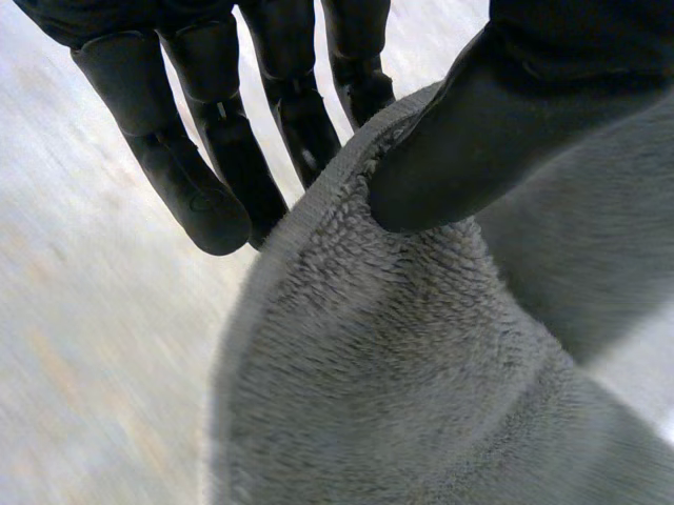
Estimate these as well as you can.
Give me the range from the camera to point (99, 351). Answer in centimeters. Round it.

Close to 53 cm.

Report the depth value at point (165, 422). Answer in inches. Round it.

Roughly 20 in from the viewpoint.

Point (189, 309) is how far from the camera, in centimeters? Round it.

Maybe 54 cm.

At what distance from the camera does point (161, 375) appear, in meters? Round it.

That's 0.53 m.

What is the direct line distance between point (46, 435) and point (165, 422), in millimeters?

My estimate is 141 mm.

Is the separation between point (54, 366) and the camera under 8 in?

nope

